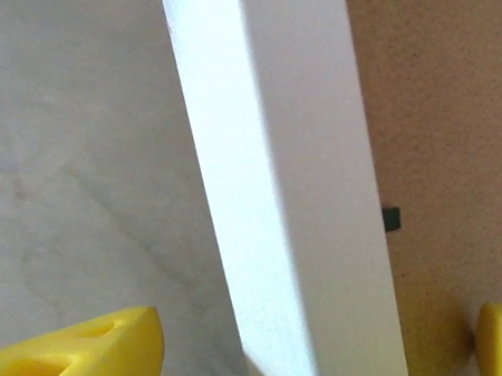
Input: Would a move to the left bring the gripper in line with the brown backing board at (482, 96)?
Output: No.
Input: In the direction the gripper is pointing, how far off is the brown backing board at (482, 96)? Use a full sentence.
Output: The brown backing board at (482, 96) lies ahead of the gripper tips, along the gripper axis, by 3.4 centimeters.
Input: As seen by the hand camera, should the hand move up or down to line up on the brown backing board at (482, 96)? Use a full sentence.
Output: In my own camera frame, to point at the brown backing board at (482, 96) I have to go up.
